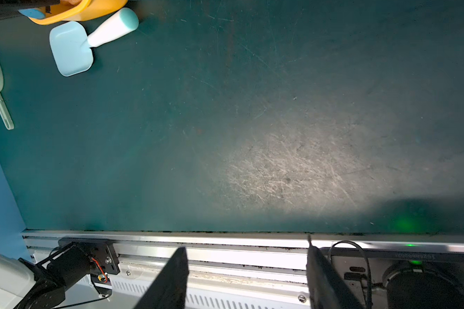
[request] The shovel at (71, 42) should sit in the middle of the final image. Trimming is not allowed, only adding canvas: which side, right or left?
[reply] left
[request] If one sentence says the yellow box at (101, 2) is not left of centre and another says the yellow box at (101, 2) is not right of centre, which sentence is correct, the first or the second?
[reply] the second
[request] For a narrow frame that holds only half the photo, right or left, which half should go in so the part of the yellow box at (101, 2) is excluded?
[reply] right
